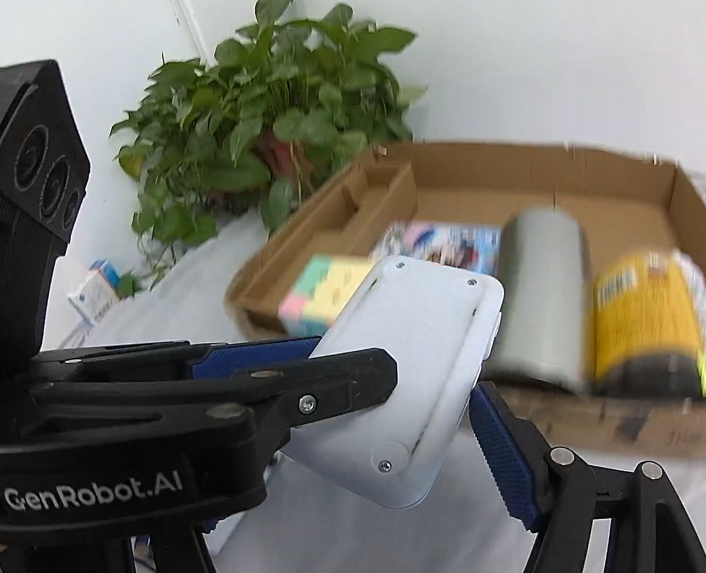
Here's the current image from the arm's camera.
Is pixel (x=400, y=467) further back in the scene than pixel (x=634, y=134)?
no
I'd like the distance from the camera to pixel (x=131, y=143). Round it.
0.57 m
Estimate the camera's range to pixel (x=312, y=36). Round it.
0.45 m
Give me the depth of pixel (x=642, y=303). Round it.
0.15 m
For this image, determine the depth of pixel (x=273, y=106). Round it.
0.43 m
I'd like to know the distance between pixel (x=553, y=364) and pixel (x=131, y=143). Round it.
0.79 m
What's the depth of pixel (x=553, y=364) in this frame? Round it.
0.15 m
